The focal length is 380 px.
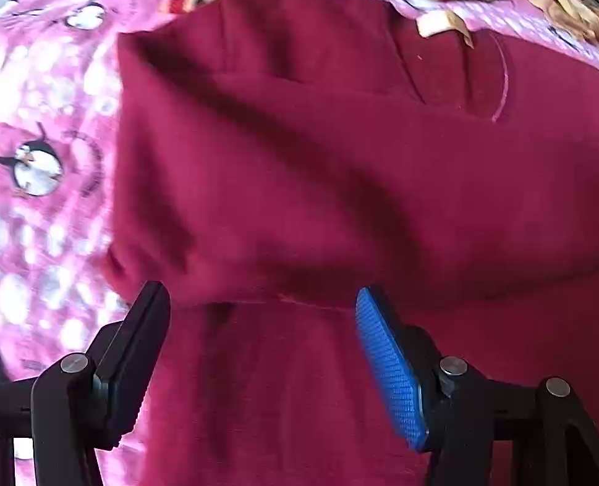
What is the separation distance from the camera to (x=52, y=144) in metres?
0.189

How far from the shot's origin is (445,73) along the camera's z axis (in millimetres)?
221

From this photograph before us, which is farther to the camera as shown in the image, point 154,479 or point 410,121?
point 410,121

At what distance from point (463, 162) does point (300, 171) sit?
108 millimetres

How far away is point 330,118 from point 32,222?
176mm

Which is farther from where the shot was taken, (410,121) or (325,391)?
(410,121)

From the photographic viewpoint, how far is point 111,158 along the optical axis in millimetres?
195

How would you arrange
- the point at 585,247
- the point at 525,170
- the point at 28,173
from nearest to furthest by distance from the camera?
the point at 28,173, the point at 585,247, the point at 525,170

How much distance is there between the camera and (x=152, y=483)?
0.129 meters

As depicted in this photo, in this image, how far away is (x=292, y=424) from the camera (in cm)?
15.2

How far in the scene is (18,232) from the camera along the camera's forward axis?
0.527 feet

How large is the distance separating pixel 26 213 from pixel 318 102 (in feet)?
0.580

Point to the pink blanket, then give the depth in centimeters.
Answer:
[7, 180], 16.9 centimeters

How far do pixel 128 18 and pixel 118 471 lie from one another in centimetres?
27.9

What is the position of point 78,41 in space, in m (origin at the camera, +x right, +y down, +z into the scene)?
(-0.151, -0.137, 0.203)

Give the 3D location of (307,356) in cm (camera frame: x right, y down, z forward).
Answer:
(0.4, 5.1, 16.7)

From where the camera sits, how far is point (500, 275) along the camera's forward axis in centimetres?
19.2

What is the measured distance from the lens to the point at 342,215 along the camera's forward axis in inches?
7.26
